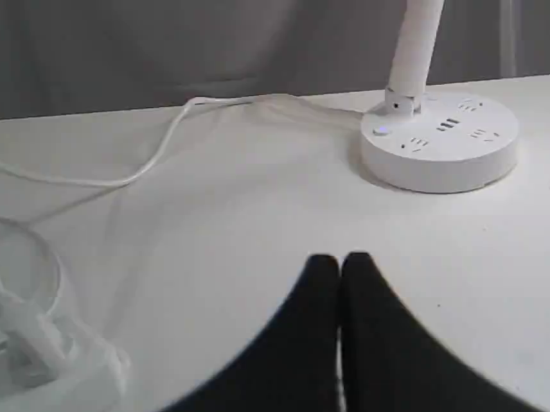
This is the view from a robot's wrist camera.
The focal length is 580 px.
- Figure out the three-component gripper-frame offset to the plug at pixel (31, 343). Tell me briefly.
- The fingertips need to go 16.1 cm left, 13.2 cm down and 15.6 cm forward.
